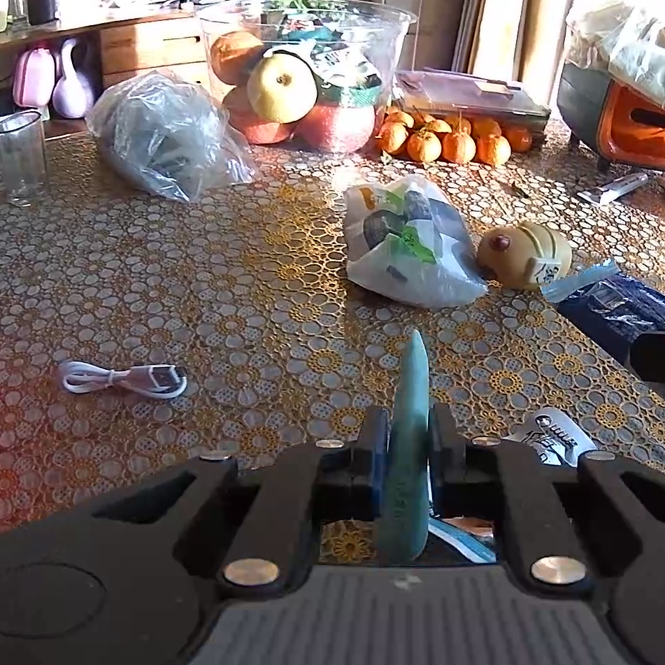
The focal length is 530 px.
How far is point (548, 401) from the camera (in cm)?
29.7
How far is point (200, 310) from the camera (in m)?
0.322
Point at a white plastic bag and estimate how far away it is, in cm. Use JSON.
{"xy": [409, 247], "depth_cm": 32.9}
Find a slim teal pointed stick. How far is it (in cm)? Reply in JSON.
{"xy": [401, 528], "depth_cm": 10.8}
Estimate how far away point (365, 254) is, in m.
0.336
